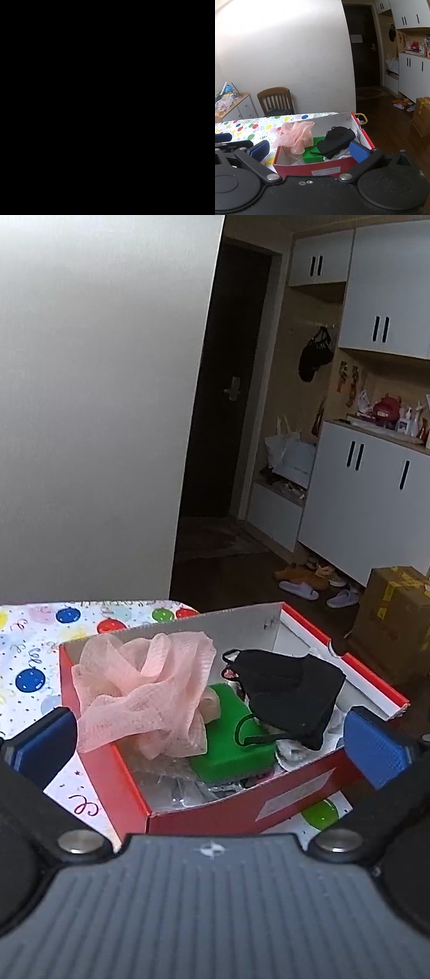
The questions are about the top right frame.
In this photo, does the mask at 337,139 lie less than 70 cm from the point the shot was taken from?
Yep.
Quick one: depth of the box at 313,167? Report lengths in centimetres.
About 28.4 cm.
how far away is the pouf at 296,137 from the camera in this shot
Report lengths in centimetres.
About 33.5 cm.
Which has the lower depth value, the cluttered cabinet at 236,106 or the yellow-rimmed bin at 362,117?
The cluttered cabinet.
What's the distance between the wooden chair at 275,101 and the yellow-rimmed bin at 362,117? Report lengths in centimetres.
About 106.6 cm.
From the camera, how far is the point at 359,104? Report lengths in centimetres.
About 224.4 cm.
